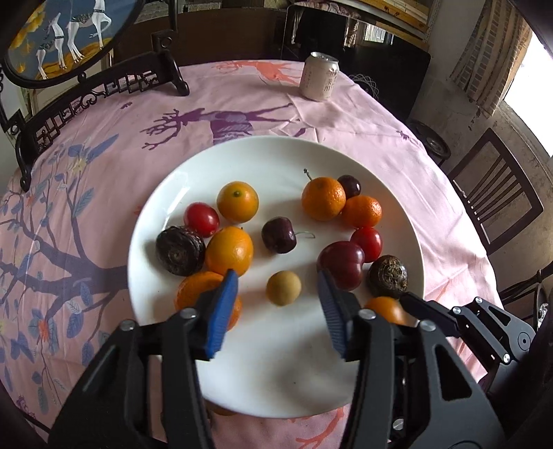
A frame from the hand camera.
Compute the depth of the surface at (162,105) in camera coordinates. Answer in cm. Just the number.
28.9
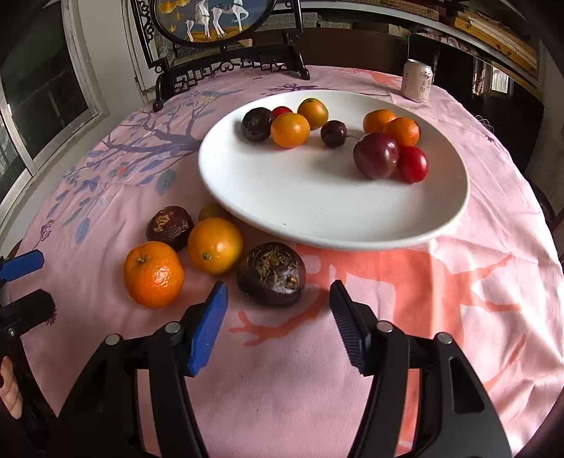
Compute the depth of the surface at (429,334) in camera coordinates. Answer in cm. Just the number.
9.7
